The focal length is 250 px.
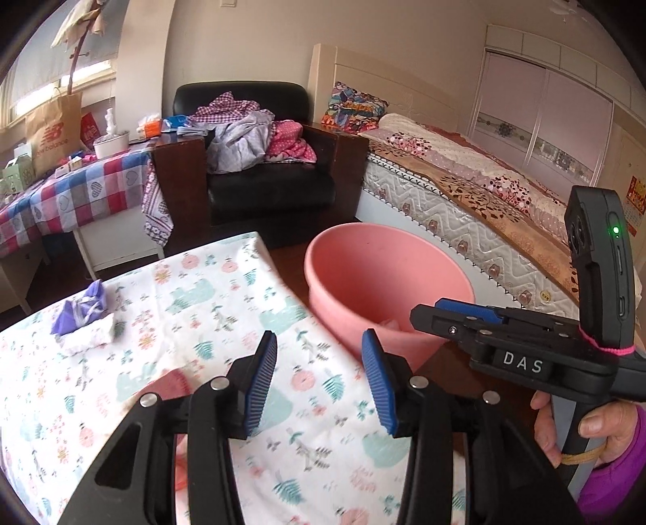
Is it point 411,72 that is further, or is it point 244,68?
point 411,72

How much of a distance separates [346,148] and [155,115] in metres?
0.969

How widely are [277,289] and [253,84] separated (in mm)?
1383

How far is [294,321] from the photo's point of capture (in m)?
0.254

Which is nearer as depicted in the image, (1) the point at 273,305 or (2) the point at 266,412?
(2) the point at 266,412

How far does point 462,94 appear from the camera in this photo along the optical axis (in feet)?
6.148

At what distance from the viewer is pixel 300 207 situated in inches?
40.97

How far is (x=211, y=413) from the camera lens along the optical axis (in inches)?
2.40

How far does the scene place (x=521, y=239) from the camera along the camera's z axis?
2.012 feet

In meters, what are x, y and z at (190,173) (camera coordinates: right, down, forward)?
(-0.450, -0.345, 0.722)

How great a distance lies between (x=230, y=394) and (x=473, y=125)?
3.453m

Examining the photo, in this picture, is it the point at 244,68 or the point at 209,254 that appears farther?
the point at 244,68

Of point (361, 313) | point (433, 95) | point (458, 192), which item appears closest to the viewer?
point (361, 313)

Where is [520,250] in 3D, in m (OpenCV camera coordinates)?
(0.652, -0.079, 0.618)

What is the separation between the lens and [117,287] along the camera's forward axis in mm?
239

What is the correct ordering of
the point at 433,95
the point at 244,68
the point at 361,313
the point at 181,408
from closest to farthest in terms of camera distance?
the point at 181,408 < the point at 361,313 < the point at 244,68 < the point at 433,95

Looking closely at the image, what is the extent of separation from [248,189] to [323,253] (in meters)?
0.688

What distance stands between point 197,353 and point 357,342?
160mm

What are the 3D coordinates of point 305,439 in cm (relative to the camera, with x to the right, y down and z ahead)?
(-1.3, 13.4, 16.9)

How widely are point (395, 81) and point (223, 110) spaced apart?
52.85 inches

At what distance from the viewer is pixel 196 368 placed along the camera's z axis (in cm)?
20.2

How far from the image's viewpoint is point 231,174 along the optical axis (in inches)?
34.69

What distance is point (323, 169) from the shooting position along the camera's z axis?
1102 mm
